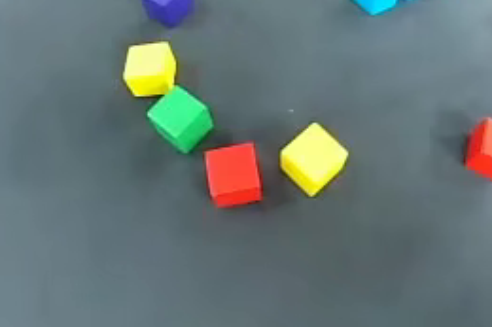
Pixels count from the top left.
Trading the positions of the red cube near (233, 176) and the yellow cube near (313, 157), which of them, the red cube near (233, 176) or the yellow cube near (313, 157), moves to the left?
the yellow cube

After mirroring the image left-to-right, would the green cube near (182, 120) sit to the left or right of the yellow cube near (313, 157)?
right

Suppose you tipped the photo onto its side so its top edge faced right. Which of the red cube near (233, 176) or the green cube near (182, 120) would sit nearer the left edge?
the red cube

